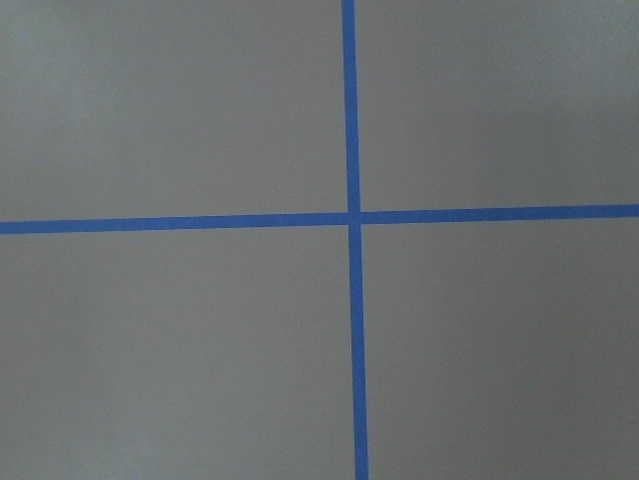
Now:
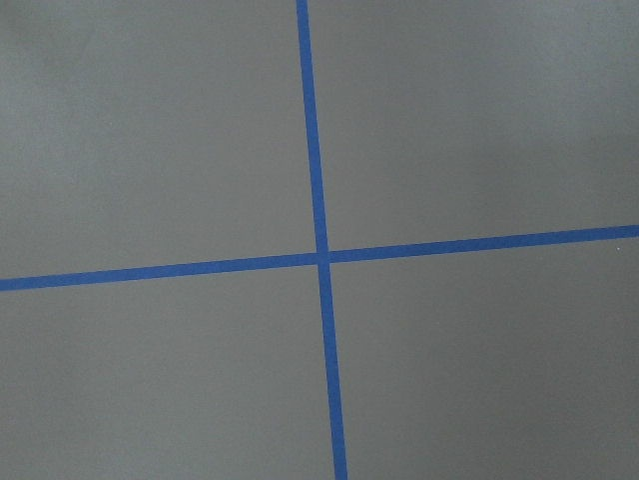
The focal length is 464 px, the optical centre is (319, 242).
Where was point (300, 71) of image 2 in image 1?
[340, 14]
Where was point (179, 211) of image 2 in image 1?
[204, 160]
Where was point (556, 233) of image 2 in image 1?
[604, 207]
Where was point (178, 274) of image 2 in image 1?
[200, 227]
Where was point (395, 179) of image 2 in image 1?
[437, 139]
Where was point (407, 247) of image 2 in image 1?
[445, 212]
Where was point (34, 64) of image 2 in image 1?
out of view
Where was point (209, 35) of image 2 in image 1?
out of view
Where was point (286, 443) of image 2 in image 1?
[305, 407]
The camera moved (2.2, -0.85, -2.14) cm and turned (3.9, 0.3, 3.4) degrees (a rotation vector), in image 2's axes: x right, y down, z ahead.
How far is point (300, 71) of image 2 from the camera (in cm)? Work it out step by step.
In image 1: (340, 14)
Lens distortion: small
Corrected for the turn = (340, 14) rotated by (-3.9, -0.3, -3.4) degrees = (325, 51)
Shift in x = 325 - 300 = 25 px
Pixels from centre = 325 - 319 = 6 px
Depth = (focal length · move right - pixels from centre · move ahead) / shift = (464 · 2.2 - 6 · (-2.14)) / 25 = (1020.8 - (-12.84)) / 25 = 1033.64 / 25 = 41.3 cm
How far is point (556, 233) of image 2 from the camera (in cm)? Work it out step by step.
In image 1: (604, 207)
Lens distortion: small
Corrected for the turn = (604, 207) rotated by (-3.9, -0.3, -3.4) degrees = (598, 222)
Shift in x = 598 - 556 = 42 px
Pixels from centre = 598 - 319 = 279 px
Depth = (focal length · move right - pixels from centre · move ahead) / shift = (464 · 2.2 - 279 · (-2.14)) / 42 = (1020.8 - (-597.06)) / 42 = 1617.86 / 42 = 38.5 cm
